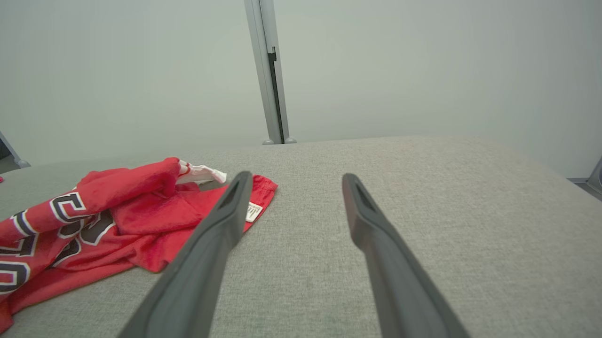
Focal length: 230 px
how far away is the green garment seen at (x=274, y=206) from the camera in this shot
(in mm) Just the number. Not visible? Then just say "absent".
absent

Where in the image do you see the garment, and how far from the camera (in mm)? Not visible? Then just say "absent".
(x=118, y=211), 205 millimeters

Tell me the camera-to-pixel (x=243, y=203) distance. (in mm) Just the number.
89

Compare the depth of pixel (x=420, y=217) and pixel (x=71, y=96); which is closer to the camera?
pixel (x=420, y=217)

